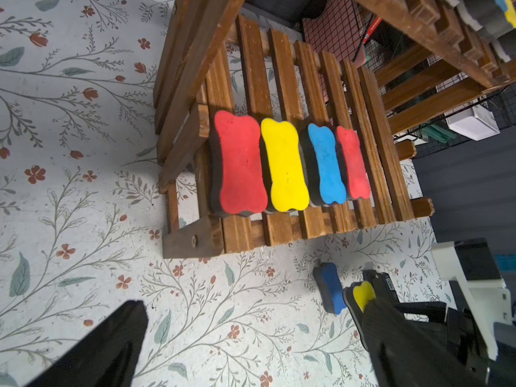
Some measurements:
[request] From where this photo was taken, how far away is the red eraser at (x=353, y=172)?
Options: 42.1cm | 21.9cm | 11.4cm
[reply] 21.9cm
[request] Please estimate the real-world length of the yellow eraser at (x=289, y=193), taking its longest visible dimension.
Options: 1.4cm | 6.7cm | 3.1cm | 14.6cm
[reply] 6.7cm
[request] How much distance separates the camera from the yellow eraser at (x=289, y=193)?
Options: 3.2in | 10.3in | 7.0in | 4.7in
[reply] 7.0in
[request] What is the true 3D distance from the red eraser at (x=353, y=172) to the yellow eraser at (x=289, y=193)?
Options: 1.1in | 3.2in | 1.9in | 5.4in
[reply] 3.2in
